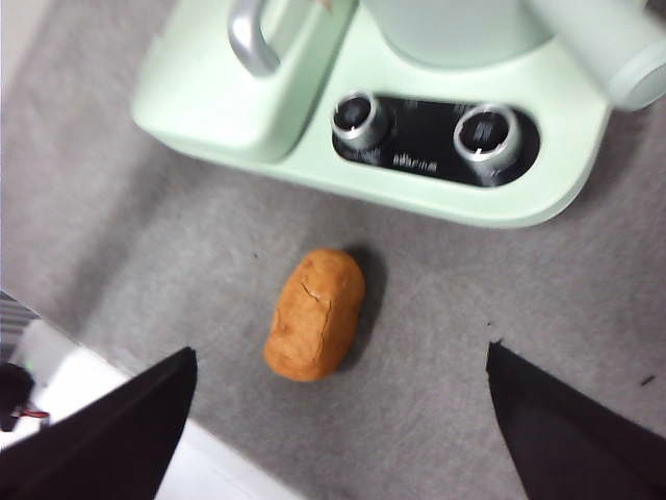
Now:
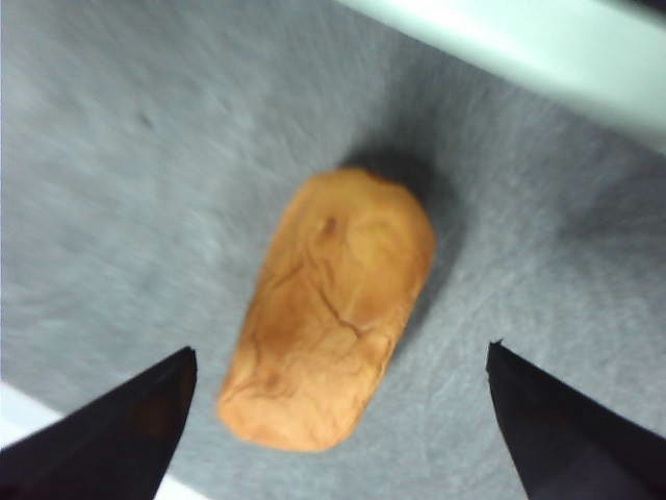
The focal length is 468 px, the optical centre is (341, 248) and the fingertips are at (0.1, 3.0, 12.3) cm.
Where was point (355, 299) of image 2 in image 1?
[316, 286]
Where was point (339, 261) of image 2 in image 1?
[311, 273]
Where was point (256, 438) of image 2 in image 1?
[278, 363]
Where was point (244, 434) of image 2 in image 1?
[273, 362]
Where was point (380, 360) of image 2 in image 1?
[327, 312]
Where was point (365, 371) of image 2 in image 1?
[320, 316]
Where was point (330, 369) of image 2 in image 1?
[306, 317]
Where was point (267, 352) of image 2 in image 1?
[283, 314]
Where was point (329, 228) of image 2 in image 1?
[309, 263]
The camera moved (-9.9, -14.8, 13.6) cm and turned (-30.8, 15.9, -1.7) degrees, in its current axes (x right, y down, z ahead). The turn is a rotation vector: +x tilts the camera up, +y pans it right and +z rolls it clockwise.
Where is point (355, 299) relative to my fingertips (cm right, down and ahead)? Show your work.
Match in image 1: (316, 286)
Lens distortion: small
Without the rotation = (316, 286) rotated by (30.8, -15.9, 1.7) degrees = (169, 7)
Parallax in y = 7 - 299 = -292 px
Pixels from centre = 7 - 248 = -241 px
Depth = (focal length * move down - pixels from centre * move ahead) / parallax = (468 * (-14.8) - (-241) * 13.6) / (-292) = (-6926.4 - (-3277.6)) / (-292) = -3648.8 / (-292) = 12.5 cm
Right of the camera = (x - centre x) * depth / focal length = (355 - 341) * 12.5 / 468 = 0.4 cm
Down from the camera = (y - centre y) * depth / focal length = (299 - 248) * 12.5 / 468 = 1.4 cm
From the fingertips = (right, down, depth) - fingertips = (0.4, 1.4, 12.5) - (0.1, 3.0, 12.3) = (0.3, -1.6, 0.2) cm
Is that point where the fingertips would close? maybe
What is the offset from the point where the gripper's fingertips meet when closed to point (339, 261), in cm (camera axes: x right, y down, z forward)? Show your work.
Match in image 1: (311, 273)
Lens distortion: small
Without the rotation = (311, 273) rotated by (30.8, -15.9, 1.7) degrees = (161, -11)
Parallax in y = -11 - 261 = -272 px
Pixels from centre = -11 - 248 = -259 px
Depth = (focal length * move down - pixels from centre * move ahead) / parallax = (468 * (-14.8) - (-259) * 13.6) / (-272) = (-6926.4 - (-3522.4)) / (-272) = -3404 / (-272) = 12.5 cm
Right of the camera = (x - centre x) * depth / focal length = (339 - 341) * 12.5 / 468 = -0.1 cm
Down from the camera = (y - centre y) * depth / focal length = (261 - 248) * 12.5 / 468 = 0.3 cm
From the fingertips = (right, down, depth) - fingertips = (-0.1, 0.3, 12.5) - (0.1, 3.0, 12.3) = (-0.2, -2.7, 0.2) cm
Is that point where the fingertips would close? no
